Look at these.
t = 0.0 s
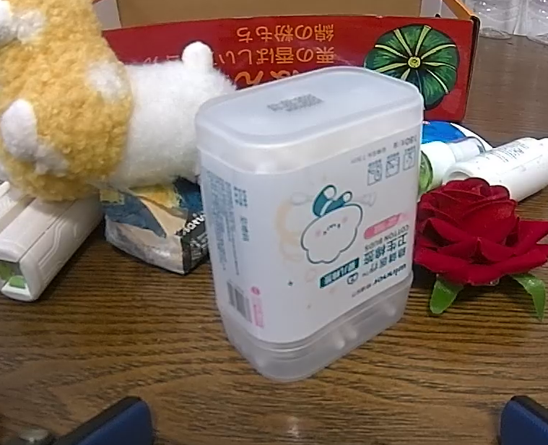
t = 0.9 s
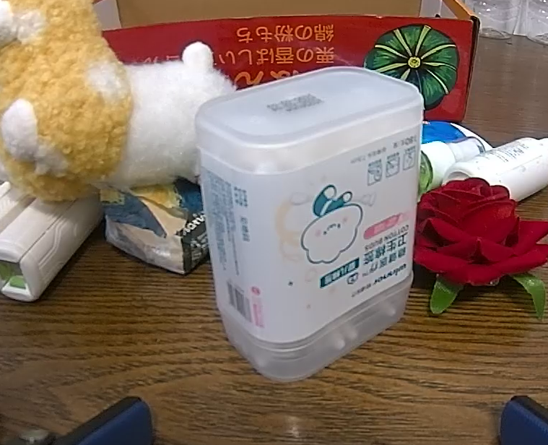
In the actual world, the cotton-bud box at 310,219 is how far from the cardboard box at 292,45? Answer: 8.3 inches
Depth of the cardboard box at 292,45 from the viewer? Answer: 12.6 inches
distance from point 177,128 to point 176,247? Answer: 1.9 inches
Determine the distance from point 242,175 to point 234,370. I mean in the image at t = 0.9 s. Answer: 2.9 inches
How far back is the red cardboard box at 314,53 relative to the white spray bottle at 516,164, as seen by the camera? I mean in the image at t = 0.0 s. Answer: 3.5 inches
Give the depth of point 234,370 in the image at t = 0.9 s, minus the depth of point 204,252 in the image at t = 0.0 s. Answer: -1.9 inches
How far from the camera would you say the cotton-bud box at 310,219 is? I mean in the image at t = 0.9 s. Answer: 5.5 inches
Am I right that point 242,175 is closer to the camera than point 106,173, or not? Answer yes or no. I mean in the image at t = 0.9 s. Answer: yes
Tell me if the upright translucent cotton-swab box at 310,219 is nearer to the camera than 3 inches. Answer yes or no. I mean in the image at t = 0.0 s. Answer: no
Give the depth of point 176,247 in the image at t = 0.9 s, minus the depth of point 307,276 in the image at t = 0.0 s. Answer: 2.5 inches
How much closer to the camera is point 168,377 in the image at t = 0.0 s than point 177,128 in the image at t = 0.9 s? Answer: 1.6 inches
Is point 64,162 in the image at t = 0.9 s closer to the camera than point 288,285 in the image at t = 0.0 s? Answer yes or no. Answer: no
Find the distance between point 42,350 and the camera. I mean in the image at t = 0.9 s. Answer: 7.3 inches
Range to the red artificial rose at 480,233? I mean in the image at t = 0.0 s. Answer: 7.1 inches
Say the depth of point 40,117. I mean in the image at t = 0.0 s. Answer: 7.0 inches
